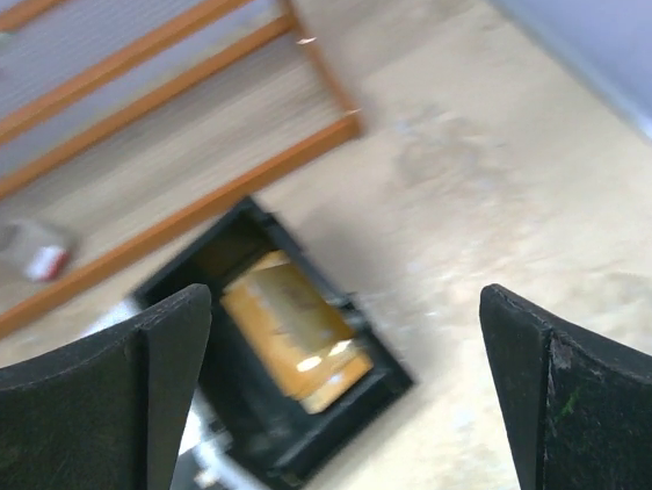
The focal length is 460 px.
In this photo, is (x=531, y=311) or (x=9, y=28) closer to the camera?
(x=531, y=311)

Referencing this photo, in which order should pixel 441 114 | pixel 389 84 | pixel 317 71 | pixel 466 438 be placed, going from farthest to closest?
pixel 317 71
pixel 389 84
pixel 441 114
pixel 466 438

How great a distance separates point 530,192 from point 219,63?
36.5 centimetres

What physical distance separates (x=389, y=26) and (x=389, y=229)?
0.236 m

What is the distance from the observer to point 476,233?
36.2 centimetres

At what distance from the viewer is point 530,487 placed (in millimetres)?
108

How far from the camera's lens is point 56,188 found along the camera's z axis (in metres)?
0.517

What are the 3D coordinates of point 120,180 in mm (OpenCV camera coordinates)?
(-220, -69, 495)

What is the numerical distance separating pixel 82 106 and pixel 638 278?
0.590 metres

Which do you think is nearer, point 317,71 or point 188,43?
point 317,71

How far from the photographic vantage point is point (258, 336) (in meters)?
0.361

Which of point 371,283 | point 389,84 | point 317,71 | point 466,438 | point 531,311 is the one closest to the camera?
point 531,311

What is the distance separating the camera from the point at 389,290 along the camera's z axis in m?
0.364

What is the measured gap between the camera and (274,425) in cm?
34.4

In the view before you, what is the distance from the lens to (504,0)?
450 millimetres

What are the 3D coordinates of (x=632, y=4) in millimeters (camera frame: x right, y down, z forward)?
(245, -192, 349)

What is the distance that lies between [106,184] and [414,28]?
36.6cm

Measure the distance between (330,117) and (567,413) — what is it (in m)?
0.394

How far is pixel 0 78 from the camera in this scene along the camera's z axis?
40.3 centimetres

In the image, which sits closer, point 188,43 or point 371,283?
point 371,283

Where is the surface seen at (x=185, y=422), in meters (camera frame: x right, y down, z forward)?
(-0.039, 0.049, 0.126)

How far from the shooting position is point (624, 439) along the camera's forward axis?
0.228 feet

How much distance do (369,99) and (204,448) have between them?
336 millimetres
